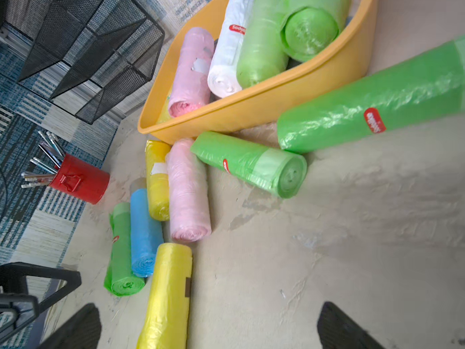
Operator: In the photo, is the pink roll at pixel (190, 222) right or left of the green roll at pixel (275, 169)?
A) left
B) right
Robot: A
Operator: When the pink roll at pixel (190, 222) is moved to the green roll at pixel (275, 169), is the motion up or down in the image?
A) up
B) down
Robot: A
